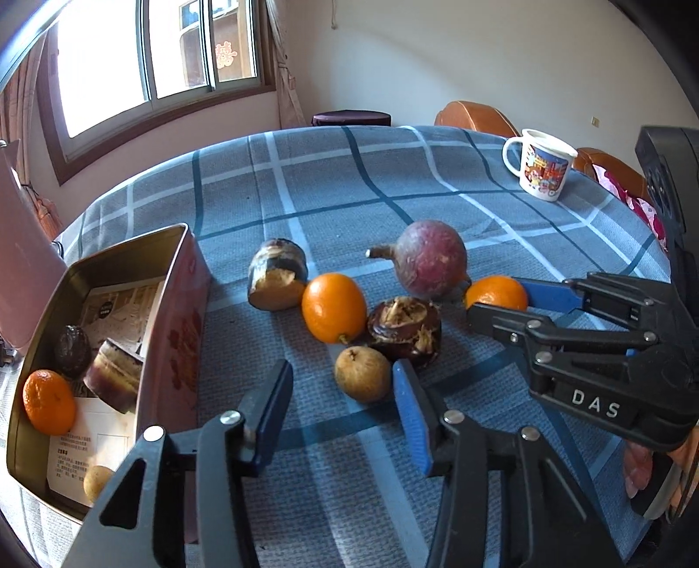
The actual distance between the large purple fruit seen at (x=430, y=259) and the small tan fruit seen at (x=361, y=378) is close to 7.6 centimeters.
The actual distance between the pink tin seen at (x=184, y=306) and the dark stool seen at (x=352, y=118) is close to 196.5 centimeters.
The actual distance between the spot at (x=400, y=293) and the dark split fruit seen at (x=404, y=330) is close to 5.6 centimeters.
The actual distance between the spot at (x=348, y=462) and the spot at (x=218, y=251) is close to 20.2 centimeters.
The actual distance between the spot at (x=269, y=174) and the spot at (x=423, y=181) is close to 20.0 centimeters.
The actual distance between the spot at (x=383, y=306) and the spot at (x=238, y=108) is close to 190.3 centimeters.
